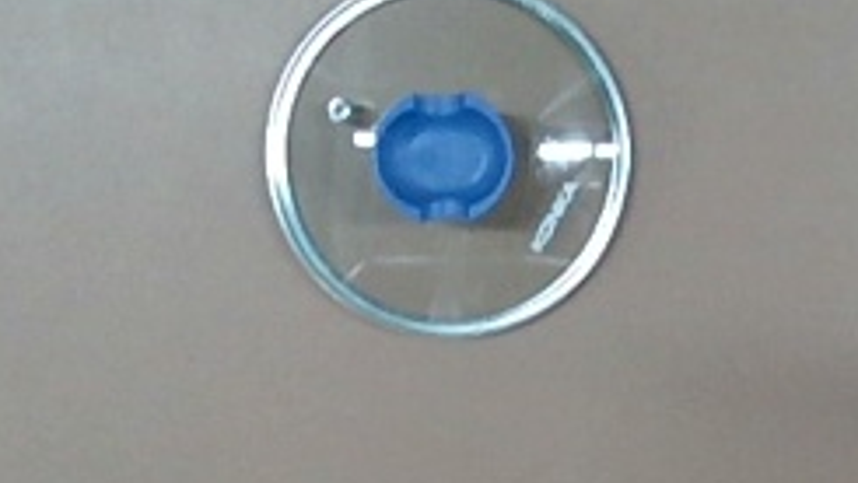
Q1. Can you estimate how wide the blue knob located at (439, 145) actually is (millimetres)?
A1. approx. 60 millimetres

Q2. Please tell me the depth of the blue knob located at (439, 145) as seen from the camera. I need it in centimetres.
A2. approx. 59.3 centimetres

